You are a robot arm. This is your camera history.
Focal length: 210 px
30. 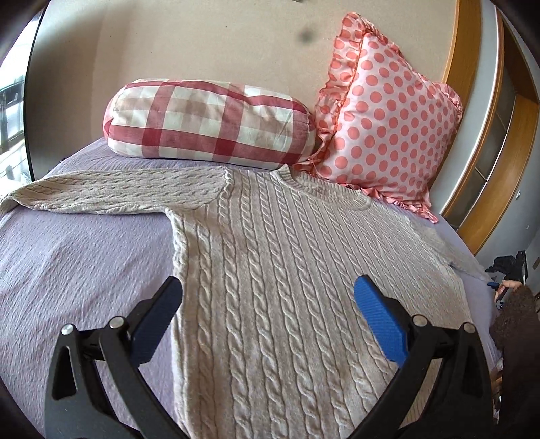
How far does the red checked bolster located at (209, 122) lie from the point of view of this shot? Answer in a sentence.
It's 294 millimetres away.

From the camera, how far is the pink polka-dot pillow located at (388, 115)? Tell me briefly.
About 341 millimetres.

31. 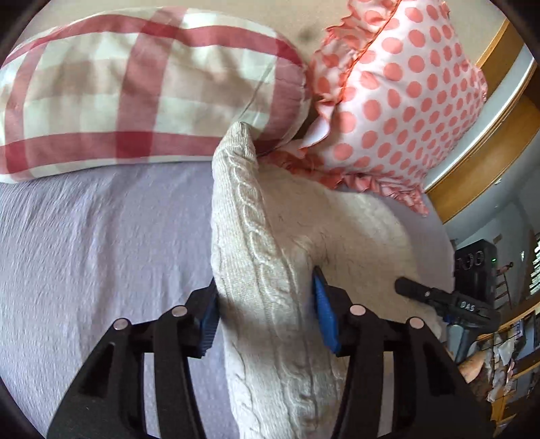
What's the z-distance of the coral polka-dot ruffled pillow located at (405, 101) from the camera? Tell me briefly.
Looks like 189 millimetres.

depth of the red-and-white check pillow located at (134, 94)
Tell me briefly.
Around 102 millimetres.

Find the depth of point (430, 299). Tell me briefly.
Somewhere near 145 millimetres.

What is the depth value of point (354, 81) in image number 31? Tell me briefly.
191 millimetres from the camera.

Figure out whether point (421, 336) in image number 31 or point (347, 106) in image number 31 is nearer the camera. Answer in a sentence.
Point (421, 336) in image number 31 is closest.

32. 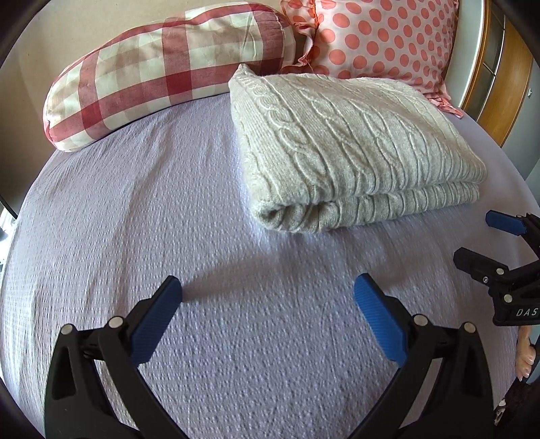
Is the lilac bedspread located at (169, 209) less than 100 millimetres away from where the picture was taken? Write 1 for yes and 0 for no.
0

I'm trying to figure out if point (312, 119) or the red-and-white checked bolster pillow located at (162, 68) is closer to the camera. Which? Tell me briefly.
Point (312, 119), by the look of it.

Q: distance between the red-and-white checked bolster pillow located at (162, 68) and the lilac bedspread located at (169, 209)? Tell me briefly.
roughly 188 millimetres

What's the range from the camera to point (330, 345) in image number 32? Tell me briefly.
Somewhere near 87 millimetres.

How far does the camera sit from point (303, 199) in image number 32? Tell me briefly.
95 millimetres from the camera.

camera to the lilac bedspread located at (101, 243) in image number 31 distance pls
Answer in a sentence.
It's about 116 millimetres away.

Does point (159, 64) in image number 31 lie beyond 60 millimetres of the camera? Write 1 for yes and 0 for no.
1

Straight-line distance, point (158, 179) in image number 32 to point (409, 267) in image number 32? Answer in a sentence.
I get 199 millimetres.

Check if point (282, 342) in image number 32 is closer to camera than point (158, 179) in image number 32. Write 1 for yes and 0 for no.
1

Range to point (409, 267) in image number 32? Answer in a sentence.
That's 108 millimetres.

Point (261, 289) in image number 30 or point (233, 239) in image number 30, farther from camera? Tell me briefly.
Point (233, 239) in image number 30, by depth.

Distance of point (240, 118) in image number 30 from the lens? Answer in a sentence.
It's 308 millimetres away.

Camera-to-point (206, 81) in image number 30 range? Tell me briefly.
Close to 305 millimetres.

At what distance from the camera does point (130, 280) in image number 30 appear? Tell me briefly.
Depth: 146 millimetres.

